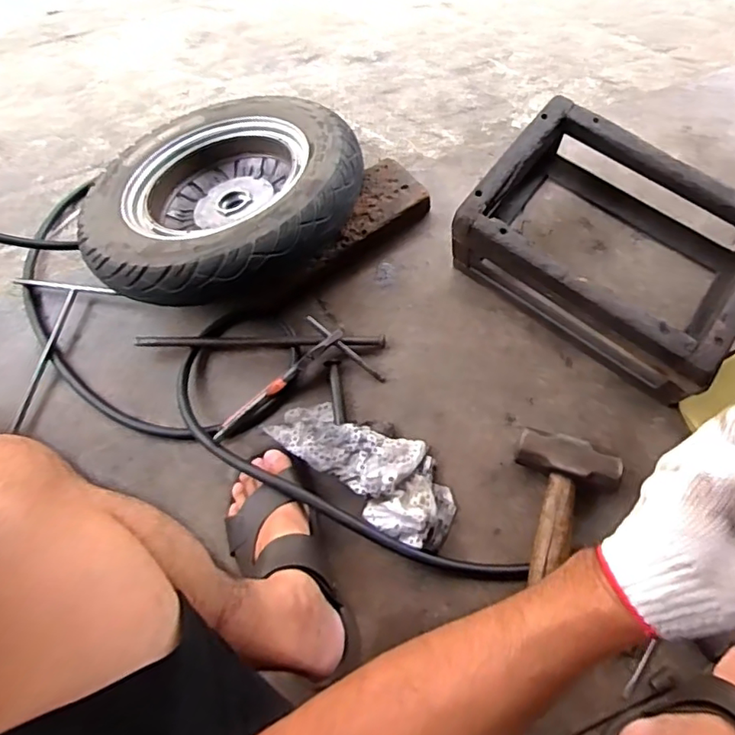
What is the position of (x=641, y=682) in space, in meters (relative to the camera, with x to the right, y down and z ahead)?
(0.309, 0.340, 0.646)

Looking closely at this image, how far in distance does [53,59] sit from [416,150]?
0.944 m

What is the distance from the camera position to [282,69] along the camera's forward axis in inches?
41.54

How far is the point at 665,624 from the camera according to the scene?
11.98 inches

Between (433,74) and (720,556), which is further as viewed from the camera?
(433,74)

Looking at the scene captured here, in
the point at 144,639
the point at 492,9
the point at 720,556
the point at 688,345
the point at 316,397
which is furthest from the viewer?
the point at 492,9

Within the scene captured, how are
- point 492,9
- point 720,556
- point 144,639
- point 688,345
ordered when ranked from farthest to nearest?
point 492,9 → point 688,345 → point 144,639 → point 720,556

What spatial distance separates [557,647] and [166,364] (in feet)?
2.192

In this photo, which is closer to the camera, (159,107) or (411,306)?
(411,306)

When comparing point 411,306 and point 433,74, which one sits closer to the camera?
point 411,306

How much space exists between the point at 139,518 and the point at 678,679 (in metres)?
0.595

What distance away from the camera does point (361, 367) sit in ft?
2.564

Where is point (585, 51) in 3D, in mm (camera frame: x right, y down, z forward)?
(435, -627, 941)

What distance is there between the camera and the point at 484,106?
915mm

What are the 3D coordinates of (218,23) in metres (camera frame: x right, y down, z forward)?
(-0.344, -0.799, 1.180)

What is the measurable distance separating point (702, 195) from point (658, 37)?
1.840ft

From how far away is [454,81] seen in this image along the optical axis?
95.5 cm

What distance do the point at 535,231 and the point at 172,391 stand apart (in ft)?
1.909

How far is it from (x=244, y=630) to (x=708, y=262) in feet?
2.444

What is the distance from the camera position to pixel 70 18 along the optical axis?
1.437m

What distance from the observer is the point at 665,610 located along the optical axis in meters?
0.302

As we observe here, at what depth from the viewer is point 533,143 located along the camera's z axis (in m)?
0.673

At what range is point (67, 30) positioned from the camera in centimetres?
137.2
